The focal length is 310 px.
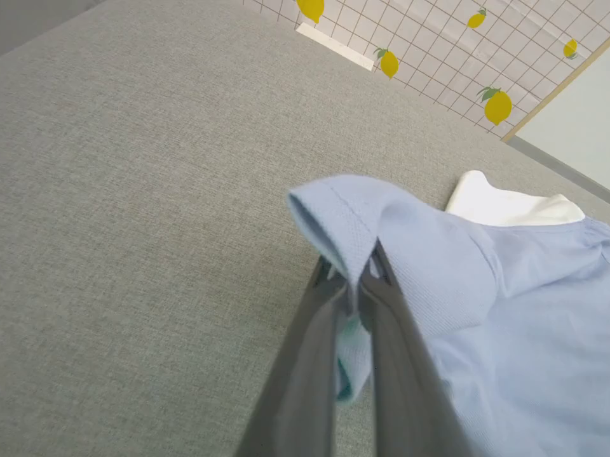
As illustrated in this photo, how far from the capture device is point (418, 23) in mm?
714

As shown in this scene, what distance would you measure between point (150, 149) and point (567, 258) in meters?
0.36

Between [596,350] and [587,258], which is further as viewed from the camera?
[587,258]

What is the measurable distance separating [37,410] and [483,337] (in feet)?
0.83

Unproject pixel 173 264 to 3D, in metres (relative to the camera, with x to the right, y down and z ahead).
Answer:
(-0.075, 0.021, 0.188)

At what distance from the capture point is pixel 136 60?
264mm

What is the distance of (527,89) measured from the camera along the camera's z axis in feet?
2.44

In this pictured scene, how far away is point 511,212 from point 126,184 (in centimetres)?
32.5

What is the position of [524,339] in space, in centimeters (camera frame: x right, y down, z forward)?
(16.7, 8.6, 21.8)

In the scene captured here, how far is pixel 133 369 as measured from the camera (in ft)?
0.53

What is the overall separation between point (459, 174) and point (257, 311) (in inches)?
9.50

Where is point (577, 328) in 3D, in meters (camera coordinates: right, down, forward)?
(0.233, 0.087, 0.237)

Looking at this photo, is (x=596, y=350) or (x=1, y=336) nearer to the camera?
(x=1, y=336)

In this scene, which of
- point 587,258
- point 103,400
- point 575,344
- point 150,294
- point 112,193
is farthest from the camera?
point 587,258

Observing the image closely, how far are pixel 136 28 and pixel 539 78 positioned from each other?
89.5 cm

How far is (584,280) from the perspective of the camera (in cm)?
27.0

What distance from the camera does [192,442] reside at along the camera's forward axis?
156 millimetres

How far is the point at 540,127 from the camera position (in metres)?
0.96

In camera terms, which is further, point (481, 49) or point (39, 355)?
point (481, 49)

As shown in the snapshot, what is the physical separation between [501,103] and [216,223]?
91.3 cm

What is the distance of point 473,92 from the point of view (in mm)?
797

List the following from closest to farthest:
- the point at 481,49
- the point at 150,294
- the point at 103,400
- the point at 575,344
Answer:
the point at 103,400 < the point at 150,294 < the point at 575,344 < the point at 481,49

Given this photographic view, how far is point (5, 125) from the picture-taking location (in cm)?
20.9
